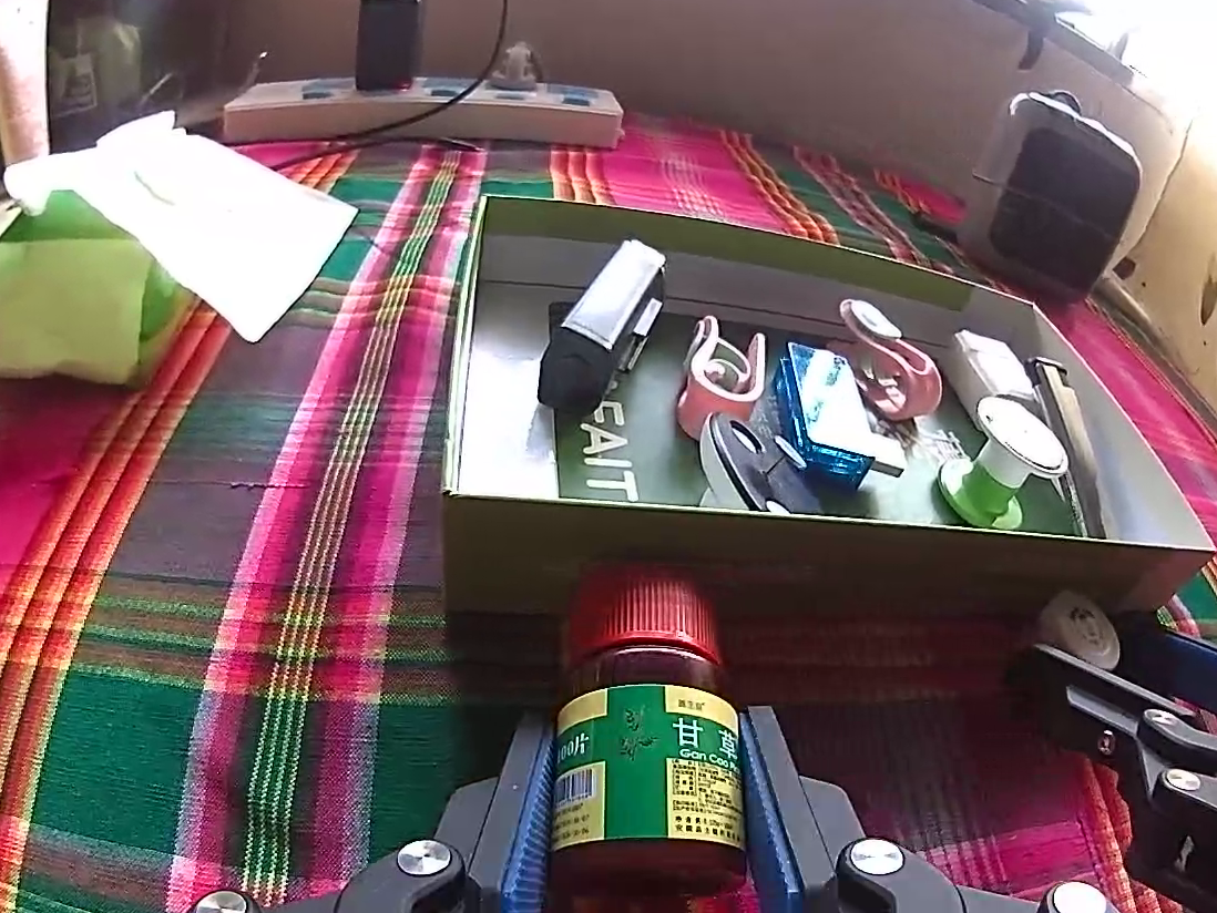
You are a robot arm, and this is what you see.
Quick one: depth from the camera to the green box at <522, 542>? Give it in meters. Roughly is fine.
0.13 meters or so.
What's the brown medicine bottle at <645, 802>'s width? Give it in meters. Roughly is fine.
Looks like 0.03 meters.
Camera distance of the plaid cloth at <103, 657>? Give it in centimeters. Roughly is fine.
11 centimeters.
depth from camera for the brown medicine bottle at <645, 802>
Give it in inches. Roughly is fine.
About 4 inches.
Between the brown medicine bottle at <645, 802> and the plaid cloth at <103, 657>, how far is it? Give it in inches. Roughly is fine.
That's roughly 5 inches.
